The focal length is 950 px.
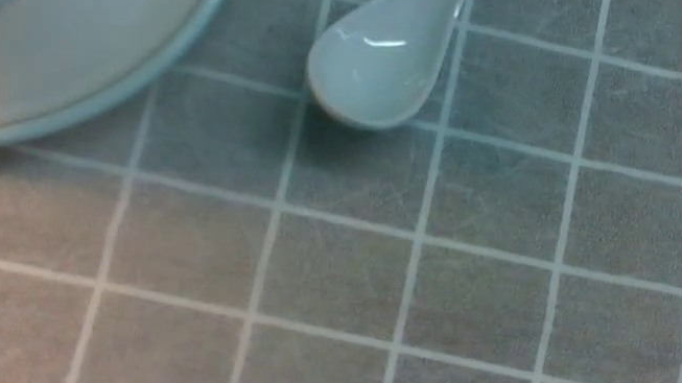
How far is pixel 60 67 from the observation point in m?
0.311

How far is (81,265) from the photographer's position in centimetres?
31.6

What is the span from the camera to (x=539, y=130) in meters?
0.329

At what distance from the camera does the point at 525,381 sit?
0.308 meters

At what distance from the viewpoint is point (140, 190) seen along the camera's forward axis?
322 mm

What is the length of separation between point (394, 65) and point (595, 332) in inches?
4.43

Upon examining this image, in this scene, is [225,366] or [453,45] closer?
[225,366]

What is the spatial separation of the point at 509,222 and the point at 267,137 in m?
0.087

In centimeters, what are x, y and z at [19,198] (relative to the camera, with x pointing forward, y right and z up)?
(32.1, -10.2, -0.3)

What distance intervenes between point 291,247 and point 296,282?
0.038 ft

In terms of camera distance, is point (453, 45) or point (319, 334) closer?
point (319, 334)

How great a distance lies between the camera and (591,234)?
1.050ft

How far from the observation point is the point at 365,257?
0.317 meters

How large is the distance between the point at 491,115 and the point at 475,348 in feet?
0.269

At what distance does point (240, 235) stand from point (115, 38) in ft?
0.238

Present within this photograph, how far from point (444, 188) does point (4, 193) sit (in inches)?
5.57

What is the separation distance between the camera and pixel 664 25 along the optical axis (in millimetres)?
340

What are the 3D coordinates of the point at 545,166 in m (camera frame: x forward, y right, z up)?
(0.326, 0.071, 0.009)

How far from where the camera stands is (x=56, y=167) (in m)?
0.324

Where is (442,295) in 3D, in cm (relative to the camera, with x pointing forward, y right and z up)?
(31.4, 3.4, -3.5)
